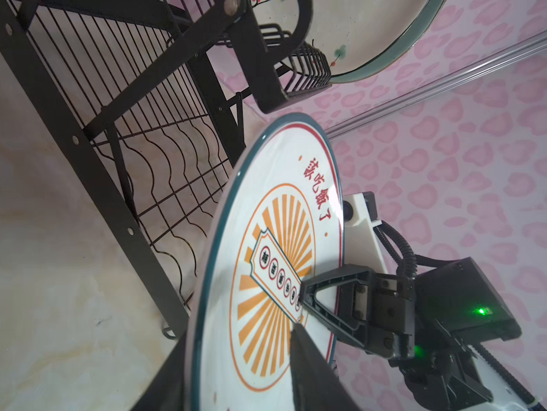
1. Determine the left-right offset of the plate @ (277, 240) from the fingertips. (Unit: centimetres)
2.0 centimetres to the right, more or less.
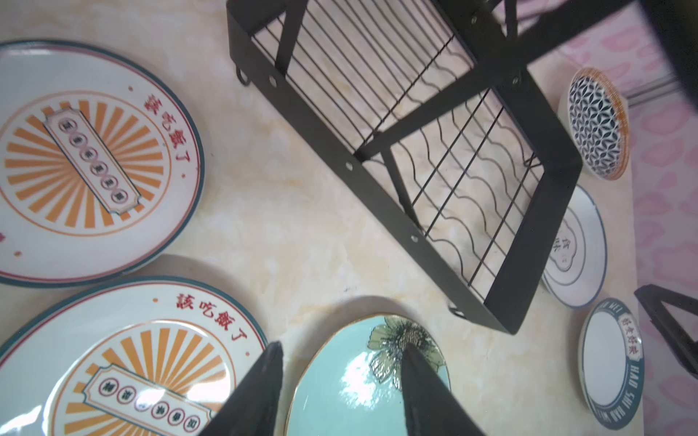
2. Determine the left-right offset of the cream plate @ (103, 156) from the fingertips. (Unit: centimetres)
19.8 centimetres to the left, more or less.
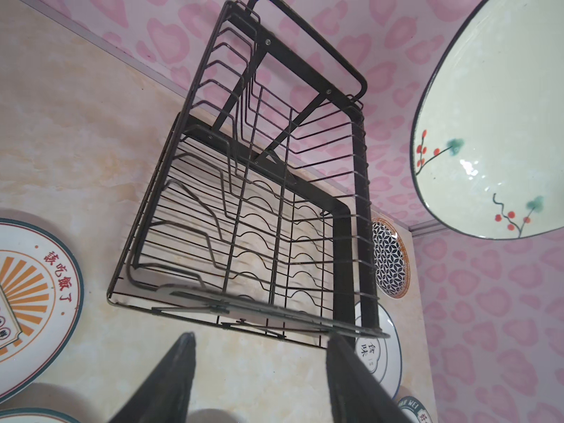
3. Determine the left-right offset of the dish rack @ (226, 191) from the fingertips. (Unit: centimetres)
6.3 centimetres to the left, more or less.
